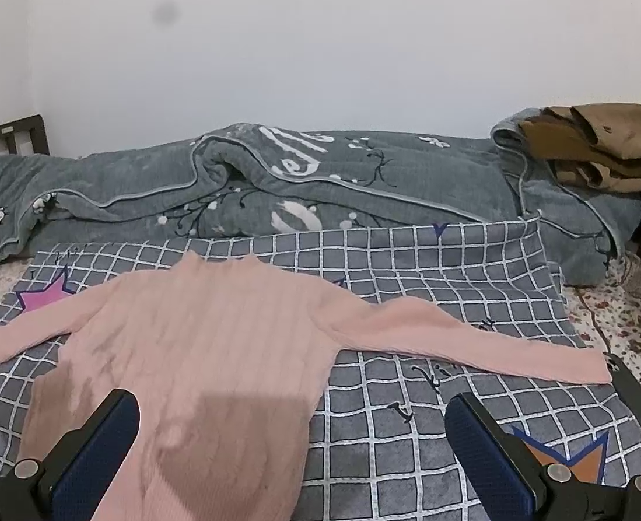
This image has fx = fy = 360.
which nearer the checked cloth at column 403, row 448 or the spot at column 158, row 325: The checked cloth at column 403, row 448.
the crumpled grey blanket at column 257, row 184 behind the spot at column 121, row 385 (depth): 35 cm.
